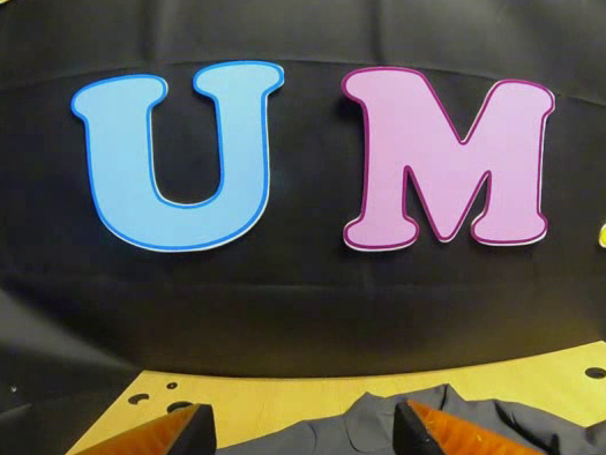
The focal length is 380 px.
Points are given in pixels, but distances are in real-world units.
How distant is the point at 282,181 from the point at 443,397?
51.9 cm

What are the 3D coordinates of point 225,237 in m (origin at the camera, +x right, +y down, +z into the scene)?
(-0.117, 0.016, 0.551)

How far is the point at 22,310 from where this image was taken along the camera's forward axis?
57.3 centimetres

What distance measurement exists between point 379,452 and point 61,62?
874 mm

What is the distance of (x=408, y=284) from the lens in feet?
1.94

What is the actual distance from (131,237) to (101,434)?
1.259 feet

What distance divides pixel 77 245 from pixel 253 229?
31.1cm

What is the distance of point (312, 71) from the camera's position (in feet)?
1.66

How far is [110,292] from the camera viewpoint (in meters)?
0.58

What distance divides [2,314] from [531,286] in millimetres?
1044

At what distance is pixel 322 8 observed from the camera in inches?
18.91

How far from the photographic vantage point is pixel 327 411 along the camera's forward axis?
22.25 inches

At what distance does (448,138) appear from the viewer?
0.52 meters

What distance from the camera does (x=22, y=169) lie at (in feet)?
1.65

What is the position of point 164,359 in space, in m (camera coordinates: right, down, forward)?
(-0.276, 0.295, 0.654)

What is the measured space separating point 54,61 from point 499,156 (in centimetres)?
76.0

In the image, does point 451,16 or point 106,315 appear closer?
point 451,16

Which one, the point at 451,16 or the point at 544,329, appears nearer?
the point at 451,16

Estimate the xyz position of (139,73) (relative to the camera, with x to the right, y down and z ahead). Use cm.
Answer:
(-25.0, -27.3, 48.5)

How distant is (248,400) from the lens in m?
0.60
